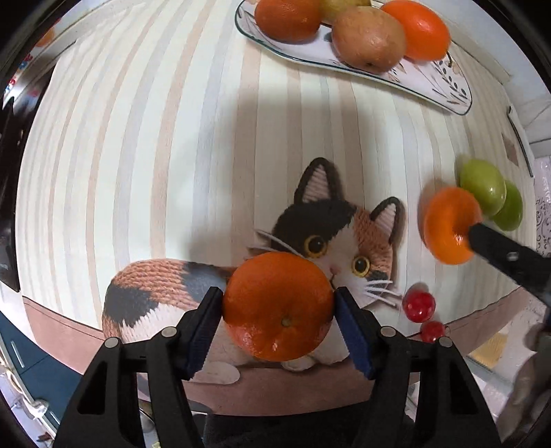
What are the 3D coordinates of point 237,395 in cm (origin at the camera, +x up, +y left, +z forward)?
(-14.8, 3.6, 15.1)

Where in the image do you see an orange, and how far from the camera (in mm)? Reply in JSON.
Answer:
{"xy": [278, 306], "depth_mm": 94}

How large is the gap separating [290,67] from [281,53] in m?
0.026

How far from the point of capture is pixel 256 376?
0.496ft

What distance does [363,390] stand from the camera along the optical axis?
15.9 cm

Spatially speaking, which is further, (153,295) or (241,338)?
(153,295)

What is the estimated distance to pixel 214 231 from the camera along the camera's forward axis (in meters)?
0.145

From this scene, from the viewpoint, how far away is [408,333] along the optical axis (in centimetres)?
15.9

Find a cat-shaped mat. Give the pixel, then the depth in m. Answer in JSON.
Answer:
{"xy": [331, 224], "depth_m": 0.149}

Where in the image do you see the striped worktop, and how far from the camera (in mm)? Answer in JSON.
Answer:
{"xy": [155, 145], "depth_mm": 139}

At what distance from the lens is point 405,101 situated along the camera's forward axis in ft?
0.488

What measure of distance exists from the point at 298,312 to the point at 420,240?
0.135 meters

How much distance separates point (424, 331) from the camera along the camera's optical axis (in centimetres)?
14.9

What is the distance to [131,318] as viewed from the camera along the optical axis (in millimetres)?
143

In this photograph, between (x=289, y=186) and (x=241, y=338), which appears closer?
(x=241, y=338)

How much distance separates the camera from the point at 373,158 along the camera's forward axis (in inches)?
5.88

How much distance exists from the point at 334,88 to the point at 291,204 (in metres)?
0.111

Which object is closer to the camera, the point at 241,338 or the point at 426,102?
the point at 241,338

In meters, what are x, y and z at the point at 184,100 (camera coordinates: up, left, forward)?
(0.112, 0.077, 0.138)

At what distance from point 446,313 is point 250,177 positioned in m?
0.238
